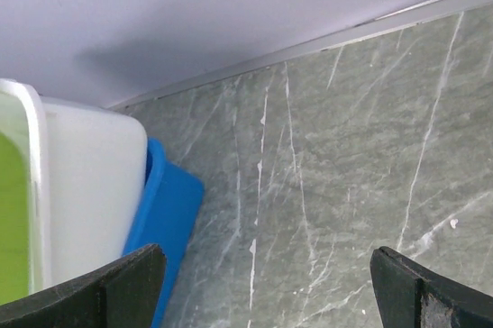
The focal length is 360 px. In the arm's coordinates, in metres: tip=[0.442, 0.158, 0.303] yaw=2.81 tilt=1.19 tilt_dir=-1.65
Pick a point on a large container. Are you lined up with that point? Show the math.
Large container: pixel (82, 152)
Spot straight below the gripper: (418, 278)
Offset right in the picture ≈ -0.283 m
Offset up in the picture ≈ 0.128 m
Picture right, in the arm's axes = (cos(yaw), sin(yaw)) = (cos(2.81), sin(2.81)) = (-0.946, 0.326)
Picture up, in the arm's axes = (-sin(yaw), cos(yaw)) = (-0.326, -0.946)
Move = offset right × picture right + offset up × picture up = -0.283 × (-0.946, 0.326) + 0.128 × (-0.326, -0.946) = (0.226, -0.213) m
Goal = tip + move = (0.442, 0.158) + (0.226, -0.213) = (0.668, -0.055) m
Distance to move = √(0.226² + (-0.213)²) = 0.311 m
Lined up (within 0.02 m)? 0.311 ≥ 0.02, so no
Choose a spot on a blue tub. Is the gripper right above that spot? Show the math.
Blue tub: pixel (172, 195)
Spot straight below the gripper: (418, 278)
Offset right in the picture ≈ -0.303 m
Offset up in the picture ≈ 0.117 m
Picture right, in the arm's axes = (cos(yaw), sin(yaw)) = (cos(2.81), sin(2.81)) = (-0.946, 0.326)
Picture up, in the arm's axes = (-sin(yaw), cos(yaw)) = (-0.326, -0.946)
Move = offset right × picture right + offset up × picture up = -0.303 × (-0.946, 0.326) + 0.117 × (-0.326, -0.946) = (0.248, -0.209) m
Goal = tip + move = (0.442, 0.158) + (0.248, -0.209) = (0.690, -0.051) m
Distance to move = √(0.248² + (-0.209)²) = 0.324 m
Lined up (within 0.02 m)? 0.324 ≥ 0.02, so no
